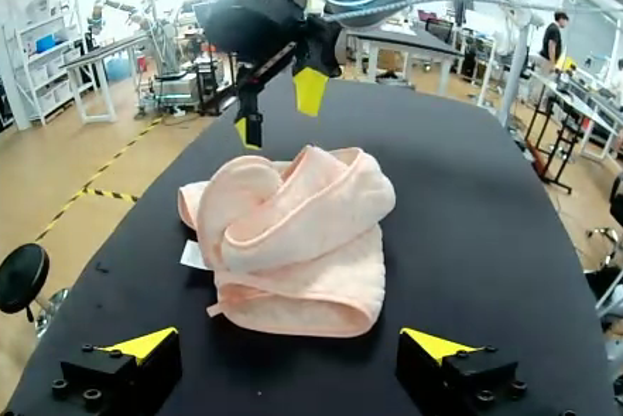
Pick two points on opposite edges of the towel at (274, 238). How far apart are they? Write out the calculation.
Actual size ≈ 17.3 cm
Edges: (197, 234), (382, 245)
Size in pixels = sqrt((382 - 197)^2 + (245 - 234)^2) = 185 px
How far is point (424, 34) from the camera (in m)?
1.802
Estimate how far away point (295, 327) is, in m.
0.257
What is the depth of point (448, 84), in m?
3.127
